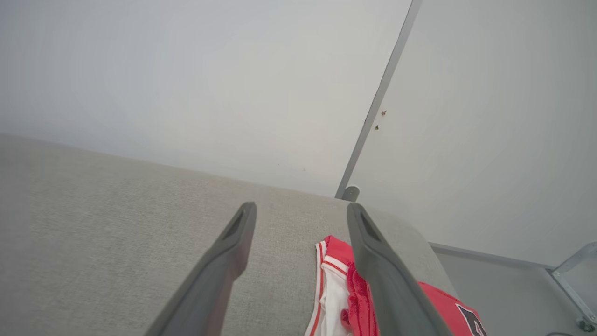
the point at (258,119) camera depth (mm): 519
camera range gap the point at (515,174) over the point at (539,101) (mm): 111
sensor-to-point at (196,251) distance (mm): 257
